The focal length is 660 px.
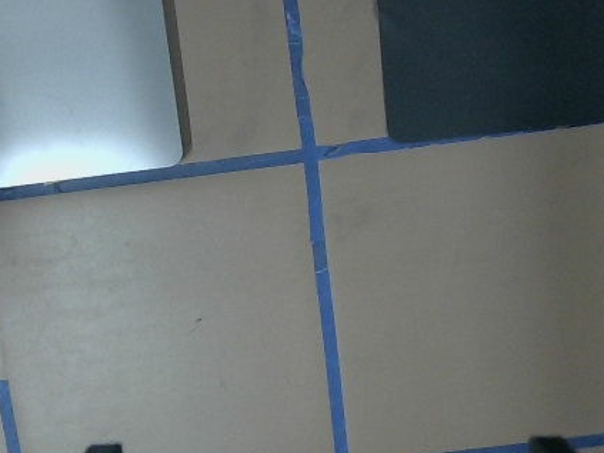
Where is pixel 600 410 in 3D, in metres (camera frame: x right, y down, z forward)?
(0.224, 0.139, 0.512)

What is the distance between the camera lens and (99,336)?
0.487 meters

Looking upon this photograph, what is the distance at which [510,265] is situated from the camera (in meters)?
0.490

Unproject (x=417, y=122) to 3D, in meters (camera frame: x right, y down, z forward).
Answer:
(0.081, -0.073, 0.468)

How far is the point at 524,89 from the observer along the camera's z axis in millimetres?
466

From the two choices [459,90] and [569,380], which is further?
[569,380]

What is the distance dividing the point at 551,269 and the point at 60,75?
37.4 cm

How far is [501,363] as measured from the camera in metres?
0.502

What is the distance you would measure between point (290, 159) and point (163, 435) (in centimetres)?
22.9

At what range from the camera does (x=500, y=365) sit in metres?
0.503

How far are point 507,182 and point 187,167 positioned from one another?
228mm

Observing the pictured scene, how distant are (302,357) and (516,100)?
0.239m

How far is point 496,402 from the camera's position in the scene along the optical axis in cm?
50.8

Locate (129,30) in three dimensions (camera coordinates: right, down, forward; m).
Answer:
(-0.117, -0.133, 0.444)

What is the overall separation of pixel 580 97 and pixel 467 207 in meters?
0.108

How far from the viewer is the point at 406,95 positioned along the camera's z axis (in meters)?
0.465

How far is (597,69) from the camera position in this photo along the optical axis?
0.466 meters

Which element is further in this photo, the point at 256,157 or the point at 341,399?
the point at 341,399

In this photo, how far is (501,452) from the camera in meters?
0.515

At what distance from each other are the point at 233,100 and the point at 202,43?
44 mm

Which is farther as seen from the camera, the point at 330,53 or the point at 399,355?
the point at 399,355
